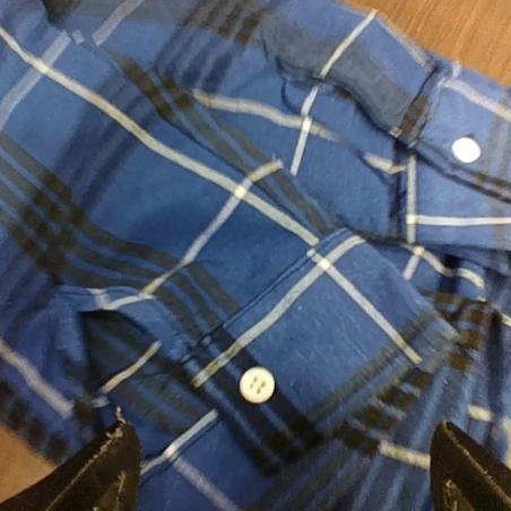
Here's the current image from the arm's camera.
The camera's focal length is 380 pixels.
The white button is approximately 12 millimetres in width.
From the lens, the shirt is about 136 millimetres away.
